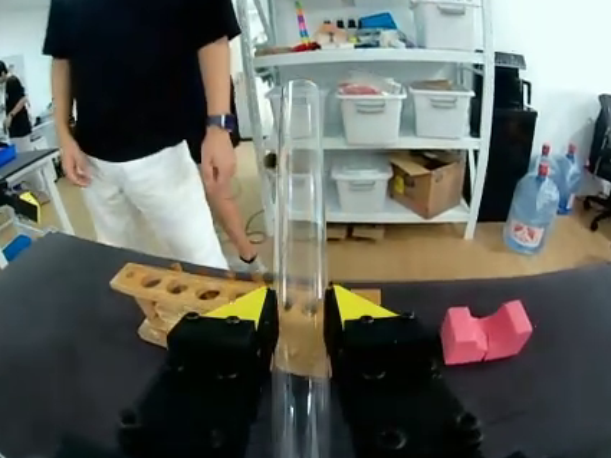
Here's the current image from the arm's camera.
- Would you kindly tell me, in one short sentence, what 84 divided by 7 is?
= 84 divided by 7 is 12.
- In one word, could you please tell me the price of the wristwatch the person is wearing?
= Unknown
- How far do you reckon the rack at pixel (174, 289) is from the pink notched block at pixel (488, 333)? In feet, please.
= 1
- Estimate the distance from the camera to pixel (322, 68). In feet, please.
= 5
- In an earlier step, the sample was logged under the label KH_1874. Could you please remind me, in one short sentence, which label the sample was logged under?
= The sample was logged under the label KH_1874.
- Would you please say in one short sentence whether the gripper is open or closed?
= The gripper is closed around a clear tube.
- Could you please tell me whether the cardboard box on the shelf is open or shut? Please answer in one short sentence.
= The cardboard box on the shelf is open.
- Is the pink notched block at pixel (488, 333) or pixel (340, 197) the nearer one?
= pink notched block at pixel (488, 333)
